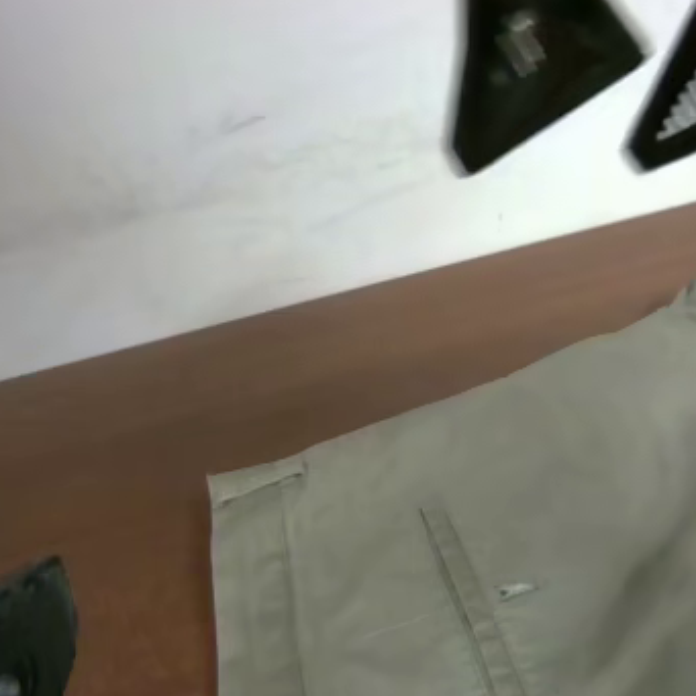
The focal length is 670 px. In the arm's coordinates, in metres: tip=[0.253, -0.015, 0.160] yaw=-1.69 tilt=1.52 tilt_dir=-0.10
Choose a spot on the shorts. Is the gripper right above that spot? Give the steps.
Shorts: at (662, 499)
Where the gripper would land: below the picture
Gap right in the picture ≈ 0.097 m
Gap up in the picture ≈ 0.184 m
Picture right, in the arm's axes = (cos(yaw), sin(yaw)) = (cos(-1.69), sin(-1.69)) = (-0.119, -0.993)
Picture up, in the arm's axes = (-sin(yaw), cos(yaw)) = (0.993, -0.119)
Move = gap right · picture right + gap up · picture up = 0.097 · (-0.119, -0.993) + 0.184 · (0.993, -0.119) = (0.171, -0.118) m
Target = tip + move = (0.253, -0.015) + (0.171, -0.118) = (0.424, -0.133) m
Distance to move = √(0.171² + (-0.118)²) = 0.208 m
Lined up (within 0.02 m)? 0.208 ≥ 0.02, so no
